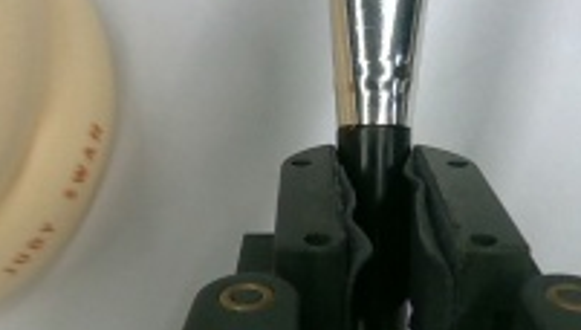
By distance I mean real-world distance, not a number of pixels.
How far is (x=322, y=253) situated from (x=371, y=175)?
22 mm

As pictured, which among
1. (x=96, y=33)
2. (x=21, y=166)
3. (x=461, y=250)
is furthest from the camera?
(x=96, y=33)

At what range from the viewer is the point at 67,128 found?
133mm

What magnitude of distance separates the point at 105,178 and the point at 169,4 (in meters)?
0.048

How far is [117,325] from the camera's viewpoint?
15.0cm

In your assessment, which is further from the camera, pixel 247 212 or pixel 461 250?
pixel 247 212

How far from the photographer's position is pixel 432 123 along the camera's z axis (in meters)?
0.152

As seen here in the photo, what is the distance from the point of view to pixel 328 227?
0.274 feet

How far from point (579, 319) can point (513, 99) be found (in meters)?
0.093

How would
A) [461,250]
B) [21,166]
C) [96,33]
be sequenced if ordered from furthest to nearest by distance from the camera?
[96,33], [21,166], [461,250]

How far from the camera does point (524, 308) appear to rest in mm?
70

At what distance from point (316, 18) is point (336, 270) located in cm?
9.8

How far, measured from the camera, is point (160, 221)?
0.155 meters

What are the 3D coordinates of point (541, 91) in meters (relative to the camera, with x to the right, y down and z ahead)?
(0.061, -0.018, 0.151)

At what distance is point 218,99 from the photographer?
6.31 inches

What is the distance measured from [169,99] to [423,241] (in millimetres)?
93

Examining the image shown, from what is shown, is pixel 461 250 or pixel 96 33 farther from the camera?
pixel 96 33

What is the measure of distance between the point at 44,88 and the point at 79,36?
0.019 m

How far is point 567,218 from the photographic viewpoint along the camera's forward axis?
0.143 metres

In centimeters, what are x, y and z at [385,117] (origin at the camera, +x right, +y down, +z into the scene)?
(1.4, -0.7, 9.3)

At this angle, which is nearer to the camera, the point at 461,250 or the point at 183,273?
the point at 461,250

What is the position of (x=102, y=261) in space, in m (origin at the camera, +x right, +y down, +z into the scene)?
(-0.046, 0.024, 0.154)

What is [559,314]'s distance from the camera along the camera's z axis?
2.67 inches
